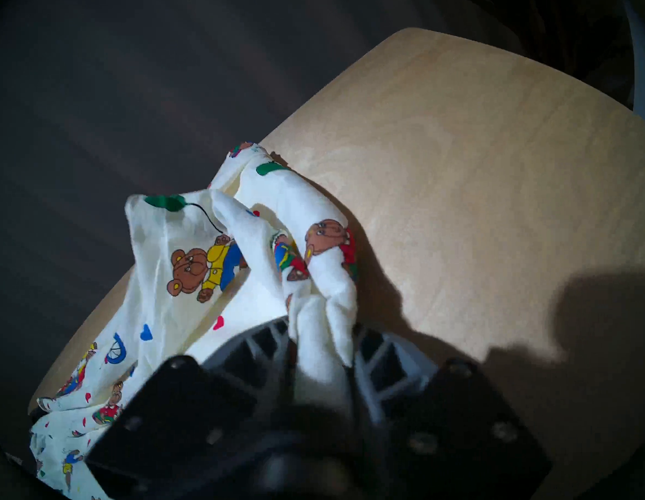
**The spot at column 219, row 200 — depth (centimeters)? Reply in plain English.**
Along the camera's viewing axis, the spot at column 219, row 200 is 15.0 cm out.

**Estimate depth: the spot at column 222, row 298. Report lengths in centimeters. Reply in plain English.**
The spot at column 222, row 298 has a depth from the camera of 17.0 cm.

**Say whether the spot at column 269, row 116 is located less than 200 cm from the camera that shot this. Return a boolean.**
True

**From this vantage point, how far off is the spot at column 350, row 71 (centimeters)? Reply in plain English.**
The spot at column 350, row 71 has a depth from the camera of 23.2 cm.

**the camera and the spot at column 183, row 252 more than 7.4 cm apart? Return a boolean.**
True

